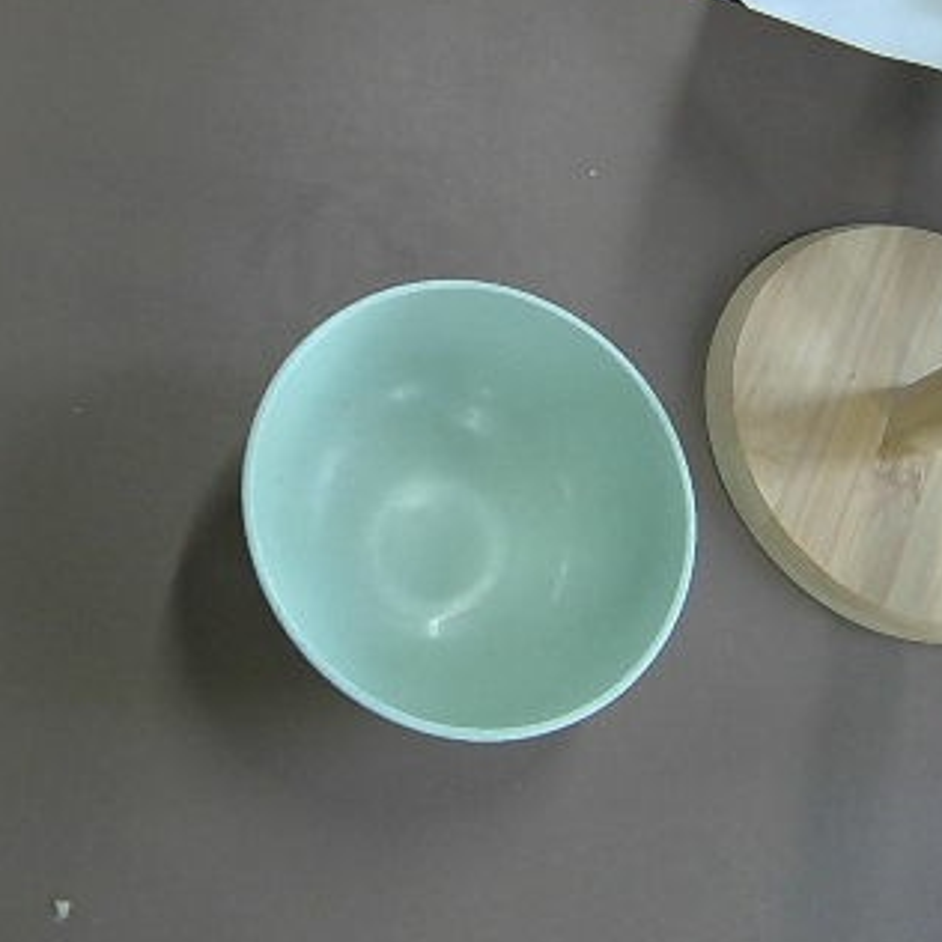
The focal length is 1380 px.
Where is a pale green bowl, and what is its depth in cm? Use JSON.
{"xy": [463, 475], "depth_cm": 44.5}
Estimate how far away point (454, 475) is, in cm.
44.5
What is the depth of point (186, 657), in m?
0.424
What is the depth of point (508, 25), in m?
0.526
